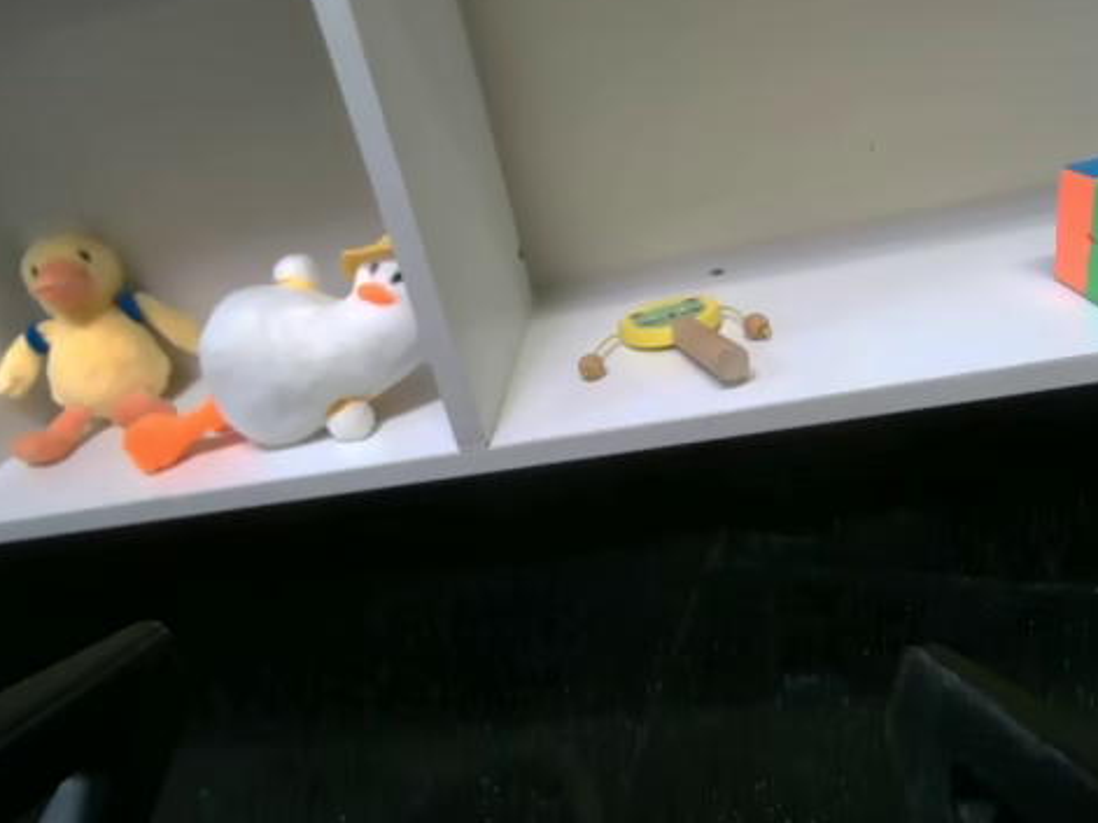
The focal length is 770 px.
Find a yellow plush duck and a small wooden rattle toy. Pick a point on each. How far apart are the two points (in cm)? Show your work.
Yellow plush duck: pixel (96, 343), depth ≈ 43.2 cm
Small wooden rattle toy: pixel (677, 322), depth ≈ 36.5 cm
Gap across the image ≈ 31.8 cm
Depth gap = 43.2 - 36.5 = 6.7 cm
Distance = √(gap across the image² + depth gap²) = √(31.8² + 6.7²) = 32.5 cm
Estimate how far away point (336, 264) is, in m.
0.458
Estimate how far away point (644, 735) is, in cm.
29.9
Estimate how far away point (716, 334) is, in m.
0.345
